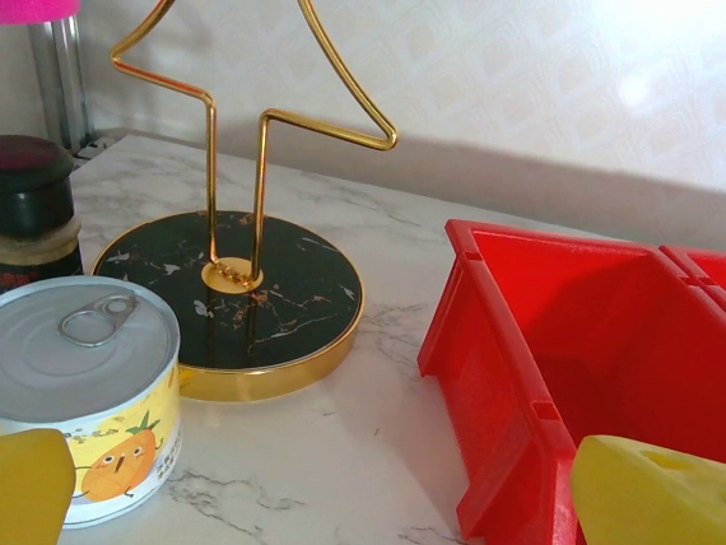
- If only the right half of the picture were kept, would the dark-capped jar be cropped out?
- Yes.
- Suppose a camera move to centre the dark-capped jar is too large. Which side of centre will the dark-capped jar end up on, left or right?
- Right.
